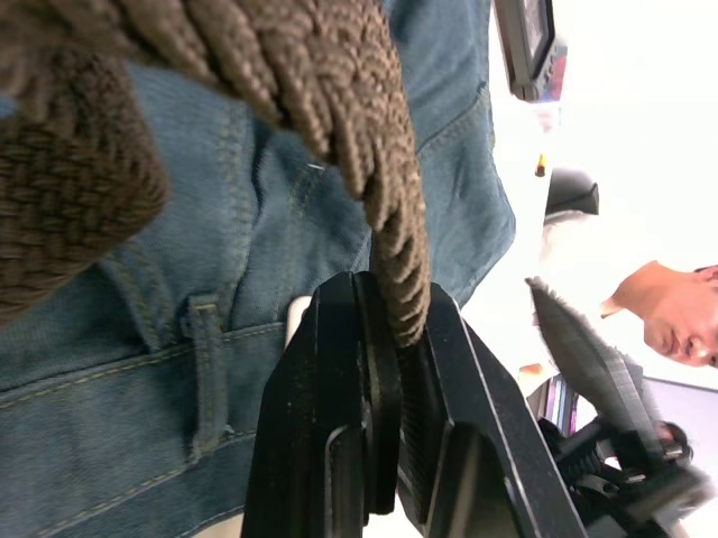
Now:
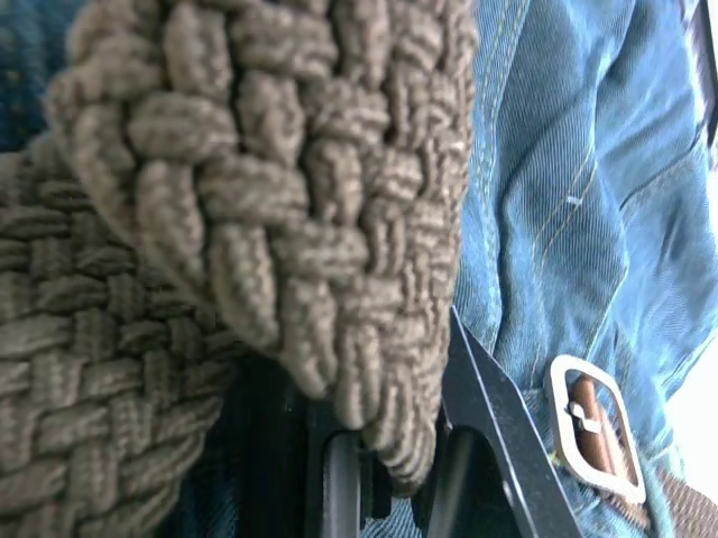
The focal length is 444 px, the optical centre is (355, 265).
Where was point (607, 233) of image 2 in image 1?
hidden
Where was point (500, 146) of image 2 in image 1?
[249, 121]
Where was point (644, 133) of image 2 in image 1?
[429, 92]
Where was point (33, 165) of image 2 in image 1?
out of view
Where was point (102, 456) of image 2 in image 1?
out of view
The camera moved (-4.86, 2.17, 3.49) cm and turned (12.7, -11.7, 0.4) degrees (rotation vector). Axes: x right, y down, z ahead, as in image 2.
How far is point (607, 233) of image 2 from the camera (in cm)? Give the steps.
Match in image 1: hidden, so can't triangulate
Estimated depth ≈ 16.5 cm
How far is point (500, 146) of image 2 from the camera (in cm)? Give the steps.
Match in image 1: (249, 121)
Lens distortion: small
Corrected for the turn = (249, 121) rotated by (-12.7, 11.7, -0.4) degrees = (344, 227)
Disparity in x = 344 - 500 = -156 px
Pixels from centre = 344 - 355 = -11 px
Depth = (focal length · move right - pixels from centre · move ahead) / disparity = (444 · (-4.86) - (-11) · 3.49) / (-156) = (-2157.84 - (-38.39)) / (-156) = -2119.45 / (-156) = 13.6 cm
